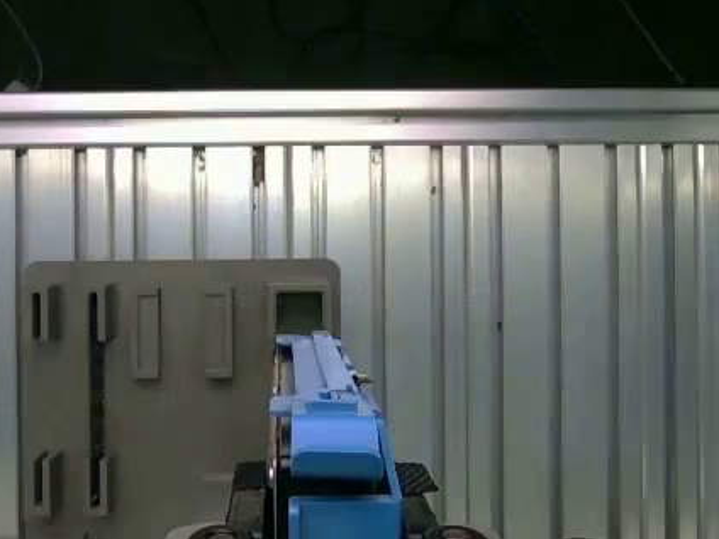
How far is point <138, 456> from me, looking through this camera (inches)? Round it.
17 inches from the camera.

So how far away from us is point <463, 511> in this picture (inches)? Round it.
I'd say 19 inches.

Which of the two, point <0, 516> or point <521, 33>, is further from the camera?
Farther: point <521, 33>

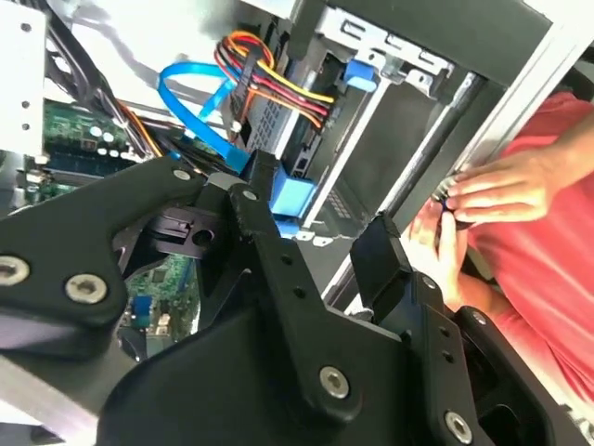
How far is point <267, 102> from me, looking through this camera (inches)? Round it.
10 inches from the camera.

So how far away from us is point <25, 398> in this picture (inches)? Round it.
I'd say 2 inches.

Which of the two, point <266, 128> or point <124, 393>, is further from the camera?
Farther: point <266, 128>

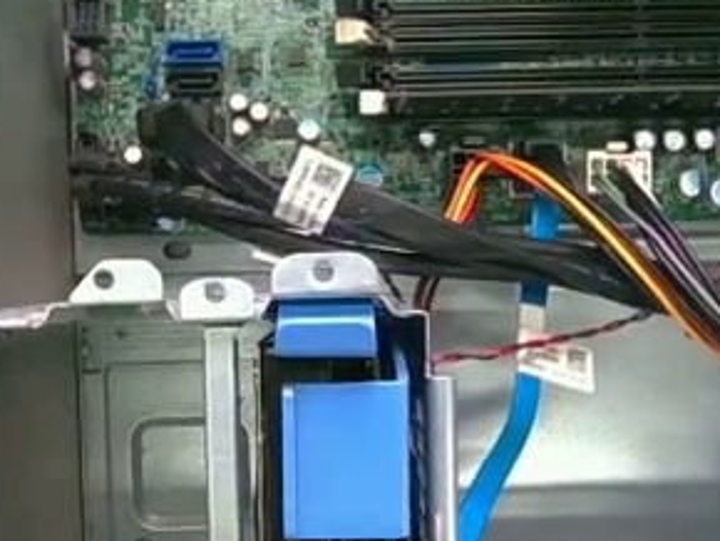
How far is point <716, 527> from me, looking through this camera (inches)? Round it.
13 inches from the camera.

So how far away from us is point <405, 529> in this picture (inches)? Round it.
I'd say 6 inches.

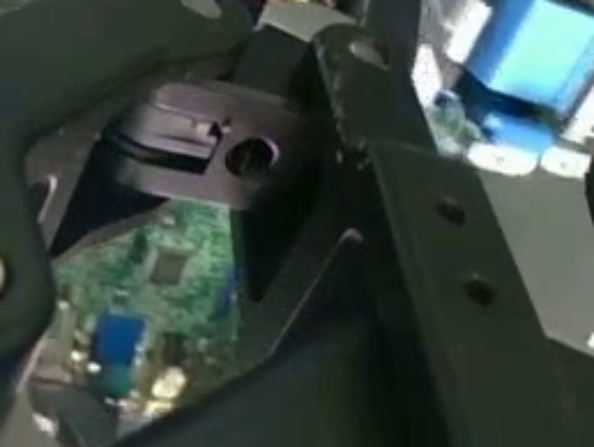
How far is point <3, 127> from me, looking through this camera (inches)? Round it.
3 inches from the camera.

So how far away from us is point <392, 81> in this picture (inches)? Round it.
I'd say 4 inches.

